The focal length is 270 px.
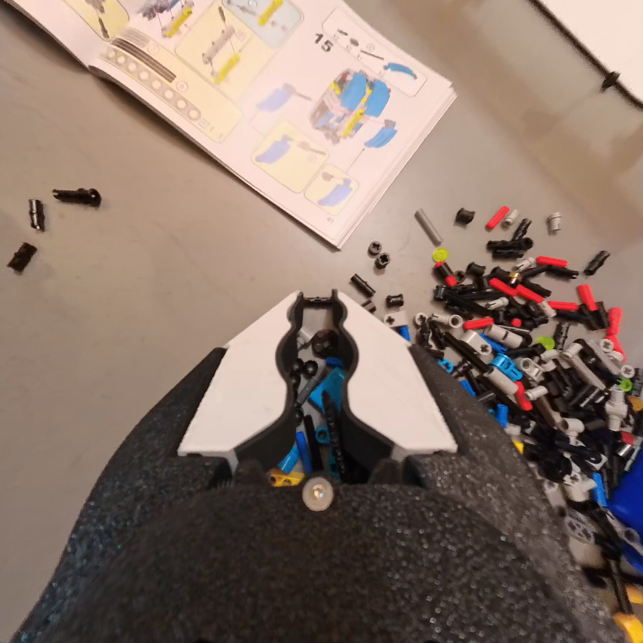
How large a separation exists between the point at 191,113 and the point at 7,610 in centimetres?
27.7

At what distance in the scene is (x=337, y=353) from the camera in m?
0.150

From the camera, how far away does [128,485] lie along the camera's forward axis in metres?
0.056

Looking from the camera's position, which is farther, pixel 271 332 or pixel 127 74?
pixel 127 74

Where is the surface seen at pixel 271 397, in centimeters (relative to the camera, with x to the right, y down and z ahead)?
(-1.4, 2.1, 7.6)

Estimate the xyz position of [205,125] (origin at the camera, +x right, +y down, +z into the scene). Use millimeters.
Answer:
(-66, -112, 154)

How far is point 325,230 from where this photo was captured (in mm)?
156

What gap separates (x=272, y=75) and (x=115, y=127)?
9.9 cm

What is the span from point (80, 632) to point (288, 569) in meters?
0.029

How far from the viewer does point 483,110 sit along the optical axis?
0.170 meters

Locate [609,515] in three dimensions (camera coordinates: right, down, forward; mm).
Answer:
(154, 103, 144)

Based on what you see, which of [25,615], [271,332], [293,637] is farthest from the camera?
[25,615]

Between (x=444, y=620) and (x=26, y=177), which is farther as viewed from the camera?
(x=26, y=177)

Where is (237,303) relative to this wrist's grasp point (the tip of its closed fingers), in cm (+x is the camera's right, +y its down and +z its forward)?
(-4.8, 0.5, 0.3)

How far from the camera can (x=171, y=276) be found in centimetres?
15.5

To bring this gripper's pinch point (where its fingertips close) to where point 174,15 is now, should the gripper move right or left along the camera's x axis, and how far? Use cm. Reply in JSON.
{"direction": "left", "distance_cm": 8.3}

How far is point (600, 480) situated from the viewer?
14.6 centimetres

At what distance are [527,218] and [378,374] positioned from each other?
151mm

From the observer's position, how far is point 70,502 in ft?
0.465

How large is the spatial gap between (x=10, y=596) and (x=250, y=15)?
0.338m

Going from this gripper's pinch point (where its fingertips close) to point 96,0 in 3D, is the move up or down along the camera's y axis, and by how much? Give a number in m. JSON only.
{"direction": "up", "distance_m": 0.169}

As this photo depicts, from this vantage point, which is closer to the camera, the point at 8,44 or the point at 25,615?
the point at 25,615

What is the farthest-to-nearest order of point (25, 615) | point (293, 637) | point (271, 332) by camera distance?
point (25, 615)
point (271, 332)
point (293, 637)

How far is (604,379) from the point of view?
6.05 inches

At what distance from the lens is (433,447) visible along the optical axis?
6.3cm

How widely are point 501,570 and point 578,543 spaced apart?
0.173 metres

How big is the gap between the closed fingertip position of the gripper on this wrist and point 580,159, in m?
0.185
